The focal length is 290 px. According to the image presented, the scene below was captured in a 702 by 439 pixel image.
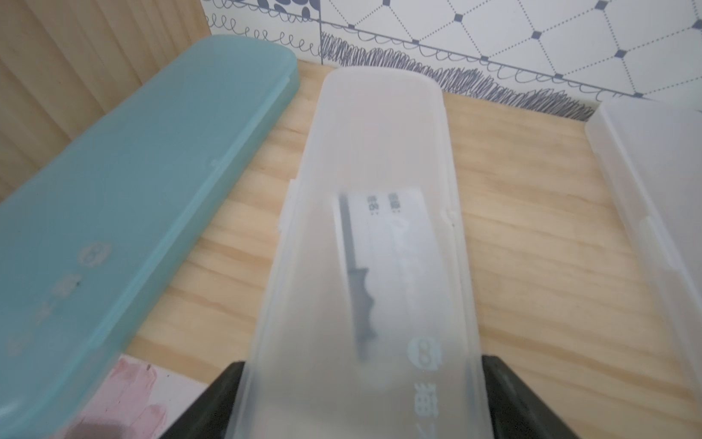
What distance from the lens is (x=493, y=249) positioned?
0.14 m

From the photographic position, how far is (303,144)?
6.73 inches

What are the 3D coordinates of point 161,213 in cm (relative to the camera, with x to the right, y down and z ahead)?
(-7.8, -0.2, 12.2)

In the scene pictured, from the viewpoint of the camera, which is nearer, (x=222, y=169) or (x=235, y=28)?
(x=222, y=169)

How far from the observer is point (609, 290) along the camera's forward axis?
12.8cm

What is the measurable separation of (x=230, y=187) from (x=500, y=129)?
0.17 metres

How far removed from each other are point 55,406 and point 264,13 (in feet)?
1.14

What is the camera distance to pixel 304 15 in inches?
11.90

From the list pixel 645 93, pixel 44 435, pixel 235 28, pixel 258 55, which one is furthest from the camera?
pixel 235 28

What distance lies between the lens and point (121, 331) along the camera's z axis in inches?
4.17

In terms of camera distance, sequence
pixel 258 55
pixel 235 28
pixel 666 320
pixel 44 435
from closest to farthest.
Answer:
pixel 44 435
pixel 666 320
pixel 258 55
pixel 235 28

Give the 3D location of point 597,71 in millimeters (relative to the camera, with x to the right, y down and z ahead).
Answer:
(220, -123, 244)

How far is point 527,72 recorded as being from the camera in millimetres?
265

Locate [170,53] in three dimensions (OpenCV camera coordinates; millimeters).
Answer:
(-120, -104, 194)

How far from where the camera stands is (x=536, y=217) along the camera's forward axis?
148 mm

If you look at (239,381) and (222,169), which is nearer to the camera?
(239,381)

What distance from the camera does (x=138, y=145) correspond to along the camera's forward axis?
0.14 m

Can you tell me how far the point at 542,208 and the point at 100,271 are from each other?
0.20 meters

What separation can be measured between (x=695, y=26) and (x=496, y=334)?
0.28 m

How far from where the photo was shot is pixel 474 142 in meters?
0.18

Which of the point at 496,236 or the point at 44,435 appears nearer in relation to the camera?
the point at 44,435

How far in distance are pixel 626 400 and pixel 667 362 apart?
27mm

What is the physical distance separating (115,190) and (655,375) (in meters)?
0.23
